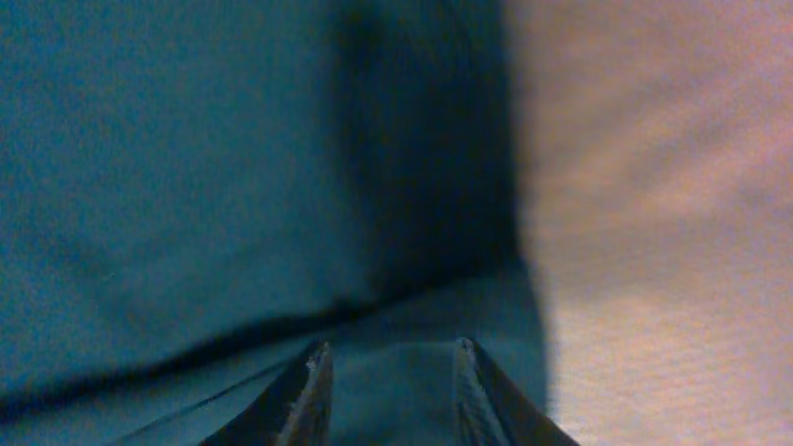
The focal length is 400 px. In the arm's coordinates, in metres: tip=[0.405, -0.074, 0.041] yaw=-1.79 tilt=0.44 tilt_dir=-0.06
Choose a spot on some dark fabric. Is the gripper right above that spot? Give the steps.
Dark fabric: pixel (257, 205)
Where the gripper would land: (403, 318)
Gap right in the image ≈ -0.055 m
Gap up in the image ≈ 0.040 m
Image right, in the arm's axes = (cos(yaw), sin(yaw)) = (cos(-1.79), sin(-1.79)) = (-0.217, -0.976)
Image up, in the arm's axes = (-sin(yaw), cos(yaw)) = (0.976, -0.217)
Move = gap right × image right + gap up × image up = -0.055 × (-0.217, -0.976) + 0.040 × (0.976, -0.217) = (0.051, 0.045) m
New position = tip + move = (0.405, -0.074) + (0.051, 0.045) = (0.456, -0.029) m
Distance to move = √(0.051² + 0.045²) = 0.068 m
Lined up (within 0.02 m)? 0.068 ≥ 0.02, so no
